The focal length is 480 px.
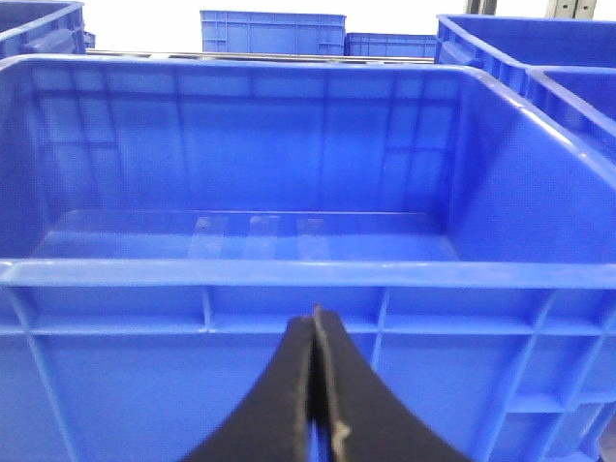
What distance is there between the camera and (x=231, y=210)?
1.670 feet

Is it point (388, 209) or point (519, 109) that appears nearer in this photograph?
point (519, 109)

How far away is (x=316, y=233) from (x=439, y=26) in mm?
422

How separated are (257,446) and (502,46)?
819 mm

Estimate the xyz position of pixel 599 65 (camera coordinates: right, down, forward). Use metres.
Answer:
(0.470, -0.268, 0.773)

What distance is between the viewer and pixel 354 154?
1.578ft

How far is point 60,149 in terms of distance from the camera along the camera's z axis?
0.464 m

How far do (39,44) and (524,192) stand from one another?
54.2 cm

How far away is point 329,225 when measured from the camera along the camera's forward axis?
0.498 meters

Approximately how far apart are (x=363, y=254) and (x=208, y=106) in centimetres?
20.3

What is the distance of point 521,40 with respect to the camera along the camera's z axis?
75.0 cm

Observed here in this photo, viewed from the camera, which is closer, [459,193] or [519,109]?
[519,109]

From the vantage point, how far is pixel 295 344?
9.7 centimetres

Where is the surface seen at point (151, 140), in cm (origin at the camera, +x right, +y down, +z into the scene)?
(-15.2, -8.8, 46.3)

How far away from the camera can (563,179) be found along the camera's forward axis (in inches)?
11.55

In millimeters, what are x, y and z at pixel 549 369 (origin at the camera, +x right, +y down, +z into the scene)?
(107, 61, 215)

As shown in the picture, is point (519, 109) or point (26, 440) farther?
point (519, 109)

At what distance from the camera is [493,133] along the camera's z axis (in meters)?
0.389

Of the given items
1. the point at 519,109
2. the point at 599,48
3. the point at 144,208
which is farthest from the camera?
the point at 599,48

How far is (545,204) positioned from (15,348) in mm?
303

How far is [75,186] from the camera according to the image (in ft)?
1.595

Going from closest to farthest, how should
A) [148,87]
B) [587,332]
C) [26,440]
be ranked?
[587,332]
[26,440]
[148,87]

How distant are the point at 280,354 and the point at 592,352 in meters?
0.168
